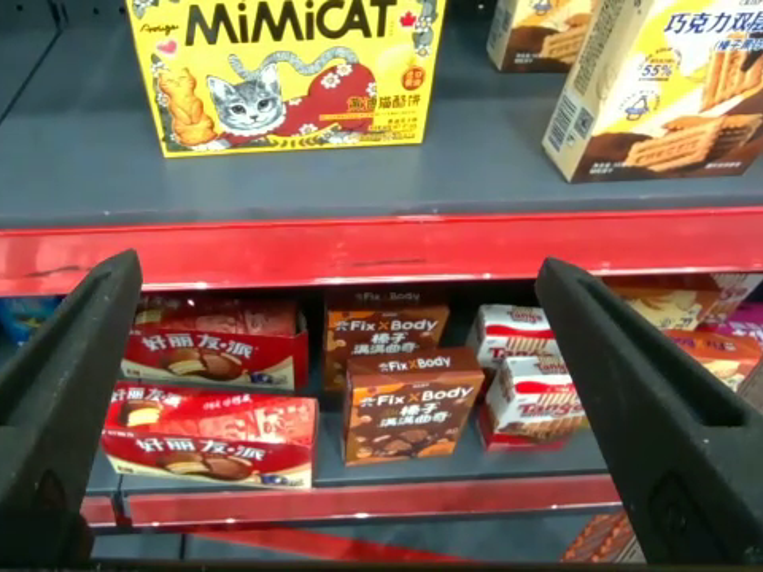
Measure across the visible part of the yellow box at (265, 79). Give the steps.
Actual size ≈ 18.6 cm
Edges: (142, 79), (433, 79)
Apparent size = 433 - 142 = 291 px
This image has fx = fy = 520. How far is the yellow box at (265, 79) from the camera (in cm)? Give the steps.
Distance = focal length * actual size / apparent size = 520 * 18.6 / 291 = 33.2 cm
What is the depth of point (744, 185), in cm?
34.7
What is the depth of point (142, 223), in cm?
31.6
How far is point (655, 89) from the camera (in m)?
0.300
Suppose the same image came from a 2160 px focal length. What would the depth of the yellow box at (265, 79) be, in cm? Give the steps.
Distance = focal length * actual size / apparent size = 2160 * 18.6 / 291 = 138.1 cm
